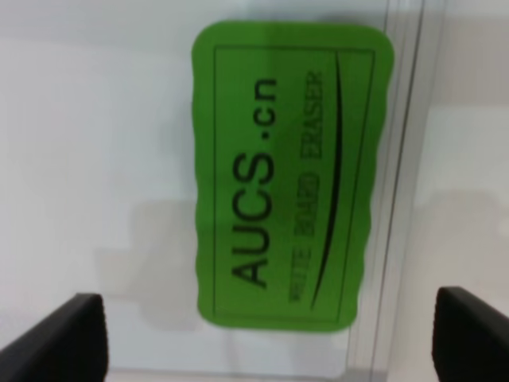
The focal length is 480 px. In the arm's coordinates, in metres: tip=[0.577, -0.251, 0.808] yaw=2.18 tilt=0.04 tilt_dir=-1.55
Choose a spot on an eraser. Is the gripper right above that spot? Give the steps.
Eraser: at (290, 176)
Spot straight below the gripper: (263, 215)
Error right in the picture: about 0.008 m
Error up in the picture: about 0.015 m
Picture right, in the arm's axes = (cos(yaw), sin(yaw)) = (cos(2.18), sin(2.18)) = (-0.572, 0.820)
Picture up, in the arm's axes = (-sin(yaw), cos(yaw)) = (-0.820, -0.572)
Move = error right * picture right + error up * picture up = 0.008 * (-0.572, 0.820) + 0.015 * (-0.820, -0.572) = (-0.017, -0.002) m
New position = tip + move = (0.577, -0.251) + (-0.017, -0.002) = (0.560, -0.253) m
Length of the move = sqrt((-0.017)^2 + (-0.002)^2) = 0.017 m
Lined up (within 0.02 m)? 0.017 < 0.02, so yes
